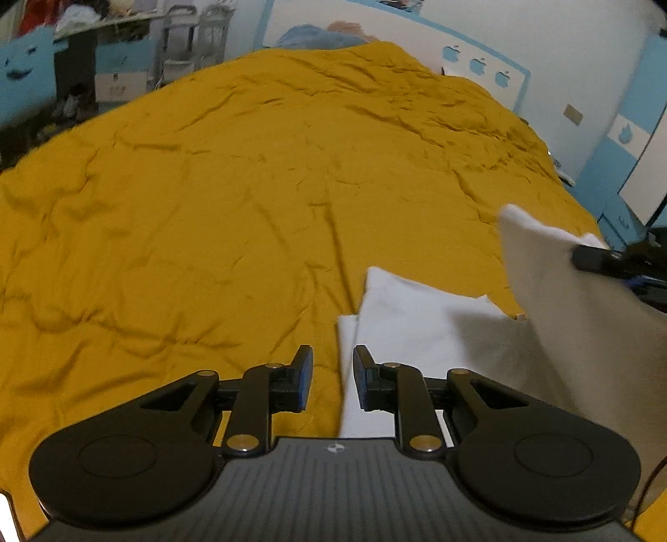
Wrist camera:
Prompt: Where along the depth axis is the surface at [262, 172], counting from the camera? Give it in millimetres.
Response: I'd estimate 434 mm.

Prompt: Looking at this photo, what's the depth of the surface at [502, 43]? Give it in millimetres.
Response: About 1216 mm from the camera.

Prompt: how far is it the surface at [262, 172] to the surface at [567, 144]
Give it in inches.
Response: Roughly 87.3 in.

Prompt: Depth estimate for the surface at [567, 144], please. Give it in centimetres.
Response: 156.4 cm or so.

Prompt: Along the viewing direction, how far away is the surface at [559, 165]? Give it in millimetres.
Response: I'd estimate 1382 mm.

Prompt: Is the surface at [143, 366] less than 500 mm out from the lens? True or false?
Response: True

